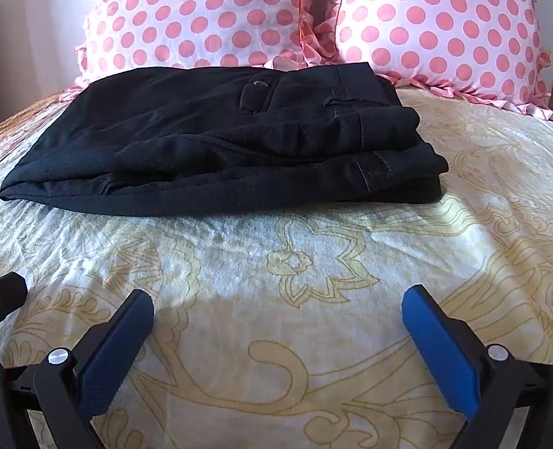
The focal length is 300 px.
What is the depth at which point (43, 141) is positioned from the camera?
0.209 meters

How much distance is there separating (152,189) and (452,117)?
325mm

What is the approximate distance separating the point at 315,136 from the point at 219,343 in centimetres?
10.8

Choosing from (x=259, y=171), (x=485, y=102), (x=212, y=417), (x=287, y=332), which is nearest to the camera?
(x=212, y=417)

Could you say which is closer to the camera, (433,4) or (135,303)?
(135,303)

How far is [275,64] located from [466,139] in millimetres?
286

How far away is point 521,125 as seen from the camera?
0.295 meters

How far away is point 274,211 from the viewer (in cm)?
16.7

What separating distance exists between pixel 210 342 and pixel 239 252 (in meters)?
0.050

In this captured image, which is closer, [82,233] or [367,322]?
[367,322]

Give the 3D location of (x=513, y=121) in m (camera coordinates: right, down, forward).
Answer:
(0.338, -0.140, 0.307)

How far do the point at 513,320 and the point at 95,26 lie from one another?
680 mm

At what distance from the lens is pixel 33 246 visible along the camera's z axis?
14.5cm

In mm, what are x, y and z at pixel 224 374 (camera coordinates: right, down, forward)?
(-18, 53, 96)

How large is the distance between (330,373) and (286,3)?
49.4 centimetres

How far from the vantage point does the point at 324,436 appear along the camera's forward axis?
7.7 cm

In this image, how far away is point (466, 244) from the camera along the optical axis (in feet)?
0.450

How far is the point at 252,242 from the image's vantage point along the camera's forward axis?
0.150 m

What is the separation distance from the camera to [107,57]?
419 mm

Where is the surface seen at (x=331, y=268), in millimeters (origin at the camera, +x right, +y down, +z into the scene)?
(25, 20, 135)

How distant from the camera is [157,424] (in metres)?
0.079

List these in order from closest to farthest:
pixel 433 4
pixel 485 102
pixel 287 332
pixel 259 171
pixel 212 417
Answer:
pixel 212 417 < pixel 287 332 < pixel 259 171 < pixel 433 4 < pixel 485 102

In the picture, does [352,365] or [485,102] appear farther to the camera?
[485,102]
